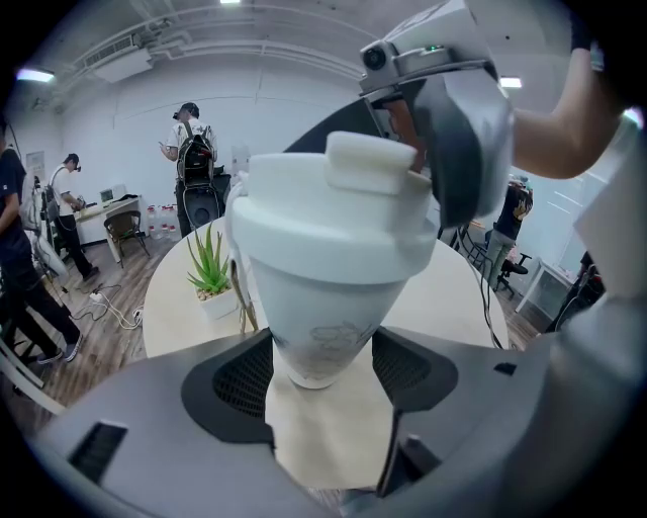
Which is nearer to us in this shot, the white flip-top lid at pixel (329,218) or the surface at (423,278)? Closer: the white flip-top lid at pixel (329,218)
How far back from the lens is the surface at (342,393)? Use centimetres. 12.5 centimetres from the camera.
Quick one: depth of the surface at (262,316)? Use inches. Close to 8.1 inches.
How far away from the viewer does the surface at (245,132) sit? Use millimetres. 1713 millimetres.
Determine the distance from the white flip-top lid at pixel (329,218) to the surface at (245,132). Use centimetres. Just about 268.8 centimetres.
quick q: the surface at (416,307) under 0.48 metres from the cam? Yes
